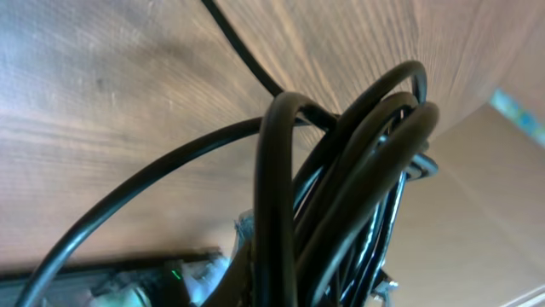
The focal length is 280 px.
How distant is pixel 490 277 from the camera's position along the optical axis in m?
0.701

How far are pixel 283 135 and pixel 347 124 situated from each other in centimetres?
3.0

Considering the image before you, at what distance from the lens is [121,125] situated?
215mm

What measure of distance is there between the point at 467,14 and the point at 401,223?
2.036 ft

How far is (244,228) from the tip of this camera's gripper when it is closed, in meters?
0.165

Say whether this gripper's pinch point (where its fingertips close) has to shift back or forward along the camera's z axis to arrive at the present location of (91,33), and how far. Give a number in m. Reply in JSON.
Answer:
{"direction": "forward", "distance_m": 0.060}

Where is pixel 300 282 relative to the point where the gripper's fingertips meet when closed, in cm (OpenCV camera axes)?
(0.7, -0.5, -3.3)

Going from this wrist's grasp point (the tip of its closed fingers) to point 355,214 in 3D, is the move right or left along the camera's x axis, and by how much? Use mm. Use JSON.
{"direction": "right", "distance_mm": 19}

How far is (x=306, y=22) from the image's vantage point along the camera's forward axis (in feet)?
0.748

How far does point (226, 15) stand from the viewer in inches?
7.38

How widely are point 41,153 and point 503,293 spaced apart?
0.953 m

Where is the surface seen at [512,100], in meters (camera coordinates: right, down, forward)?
(0.636, -0.143, 0.729)

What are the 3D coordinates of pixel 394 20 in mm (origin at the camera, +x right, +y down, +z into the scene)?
(126, -138, 285)

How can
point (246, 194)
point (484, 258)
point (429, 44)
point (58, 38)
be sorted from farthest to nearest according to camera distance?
point (484, 258) → point (246, 194) → point (429, 44) → point (58, 38)

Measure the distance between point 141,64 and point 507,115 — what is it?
37.25 inches

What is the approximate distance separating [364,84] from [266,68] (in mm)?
166

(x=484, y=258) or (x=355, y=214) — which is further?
(x=484, y=258)

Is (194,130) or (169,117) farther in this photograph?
(194,130)

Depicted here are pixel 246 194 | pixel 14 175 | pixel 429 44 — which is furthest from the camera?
pixel 246 194

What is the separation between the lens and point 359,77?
0.337m

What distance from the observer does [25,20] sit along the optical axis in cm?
13.6

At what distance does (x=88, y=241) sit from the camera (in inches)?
12.45

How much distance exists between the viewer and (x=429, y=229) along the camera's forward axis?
0.784 meters

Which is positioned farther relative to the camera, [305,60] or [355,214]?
[305,60]

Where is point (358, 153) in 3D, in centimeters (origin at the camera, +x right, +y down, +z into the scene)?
(2.2, 0.0, 7.2)

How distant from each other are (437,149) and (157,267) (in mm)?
805

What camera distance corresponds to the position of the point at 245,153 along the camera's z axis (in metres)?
0.340
